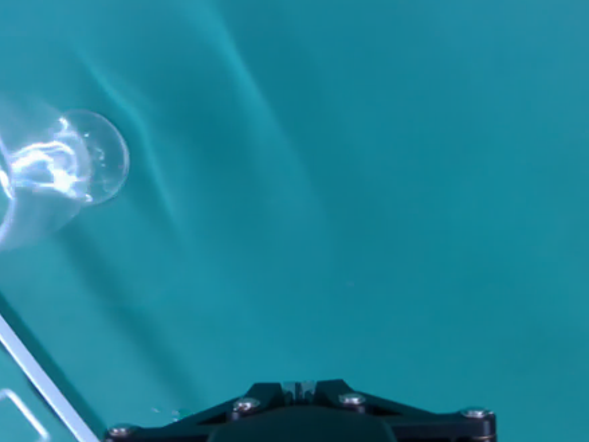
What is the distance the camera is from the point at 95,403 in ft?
1.518

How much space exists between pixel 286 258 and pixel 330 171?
0.068m

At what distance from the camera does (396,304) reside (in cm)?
40.9

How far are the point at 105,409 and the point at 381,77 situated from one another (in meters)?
0.317

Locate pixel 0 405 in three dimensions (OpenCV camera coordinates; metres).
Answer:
(-0.229, 0.143, 0.475)

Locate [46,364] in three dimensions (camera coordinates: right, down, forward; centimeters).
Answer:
(-18.8, 10.9, 46.4)

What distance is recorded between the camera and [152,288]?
438 mm

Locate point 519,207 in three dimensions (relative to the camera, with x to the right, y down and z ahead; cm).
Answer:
(14.4, -0.9, 38.4)

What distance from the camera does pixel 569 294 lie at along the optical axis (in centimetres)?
38.8

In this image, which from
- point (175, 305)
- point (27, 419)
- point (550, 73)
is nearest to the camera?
point (550, 73)

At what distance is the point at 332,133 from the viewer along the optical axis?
0.398m

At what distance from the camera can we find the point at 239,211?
16.44 inches

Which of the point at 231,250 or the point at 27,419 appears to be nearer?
the point at 231,250

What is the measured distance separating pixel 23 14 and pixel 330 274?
0.274 metres

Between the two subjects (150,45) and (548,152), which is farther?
(150,45)

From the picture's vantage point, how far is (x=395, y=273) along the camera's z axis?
406 mm

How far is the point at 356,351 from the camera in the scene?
42.0cm

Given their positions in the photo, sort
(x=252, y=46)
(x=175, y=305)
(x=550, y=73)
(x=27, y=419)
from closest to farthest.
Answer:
(x=550, y=73) → (x=252, y=46) → (x=175, y=305) → (x=27, y=419)

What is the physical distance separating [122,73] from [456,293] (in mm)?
269

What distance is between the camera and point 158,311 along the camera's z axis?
1.445 feet

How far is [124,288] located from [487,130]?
0.274 meters

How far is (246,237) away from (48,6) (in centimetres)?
20.4

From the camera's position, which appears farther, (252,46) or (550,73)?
(252,46)
